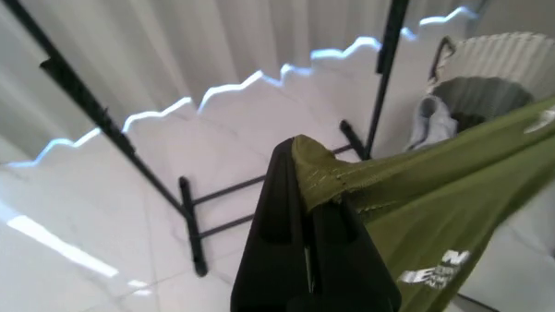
Give me the depth of the spot at <242, 222>. A rough figure will do. -> 110 cm
Give me the depth of the spot at <112, 39>. A rough figure will do. -> 114 cm
Give me the depth of the spot at <217, 224>. A rough figure will do. -> 111 cm
Give me the depth of the spot at <131, 219>. A rough figure will do. -> 116 cm
Give me the depth of the spot at <57, 41>. A rough figure will do. -> 107 cm
Give me the depth of the spot at <16, 101>. A rough figure will do. -> 118 cm
